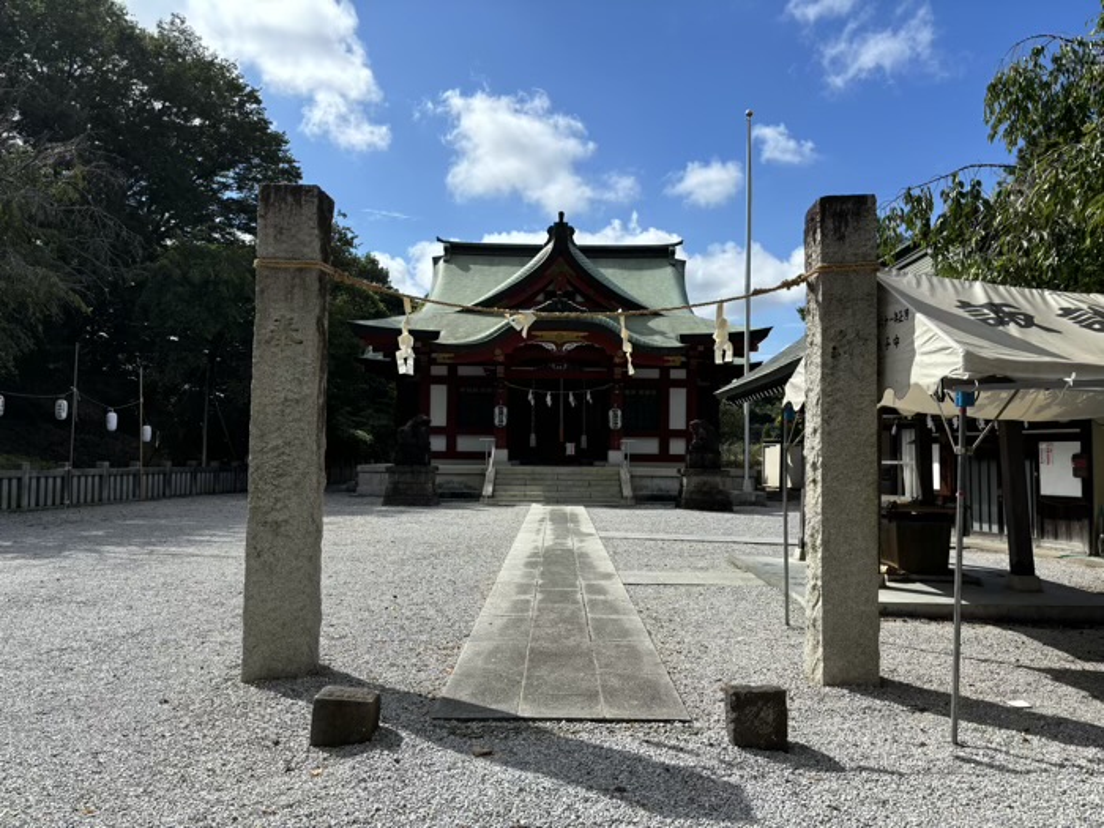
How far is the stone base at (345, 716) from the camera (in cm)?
326.2
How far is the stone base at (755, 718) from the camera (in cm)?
328.1
